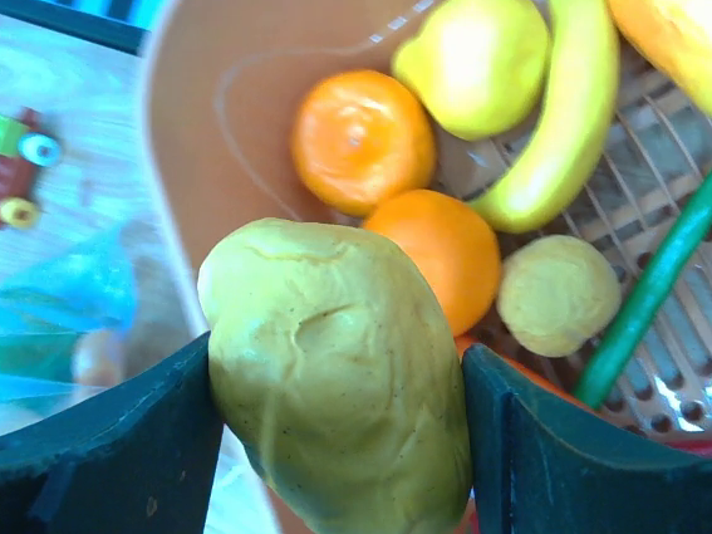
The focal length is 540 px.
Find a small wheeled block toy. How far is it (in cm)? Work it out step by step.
Location: (26, 150)
Opposite edges: (17, 228), (20, 114)
Apparent span = √((20 − 17)² + (228 − 114)²) = 114 px
Real span ≈ 10.4 cm
Distance = focal length × real span / apparent span = 540 × 10.4 / 114 = 49.3 cm
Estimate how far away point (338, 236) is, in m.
0.119
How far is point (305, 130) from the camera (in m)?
0.296
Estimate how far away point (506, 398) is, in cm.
9.7
